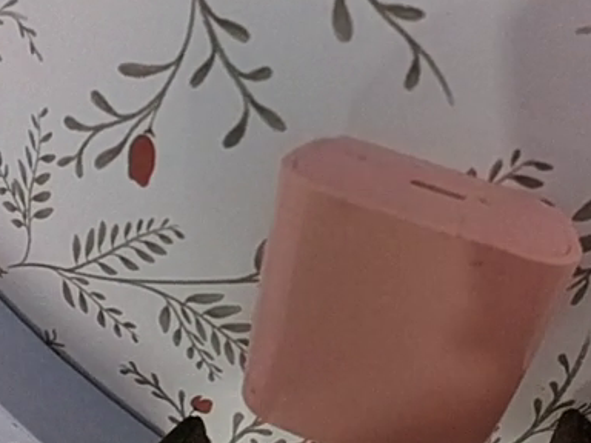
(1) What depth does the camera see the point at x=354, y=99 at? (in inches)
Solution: 3.4 inches from the camera.
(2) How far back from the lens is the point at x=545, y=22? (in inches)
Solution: Around 2.7 inches.
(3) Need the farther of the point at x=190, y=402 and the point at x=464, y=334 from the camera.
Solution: Looks like the point at x=190, y=402.
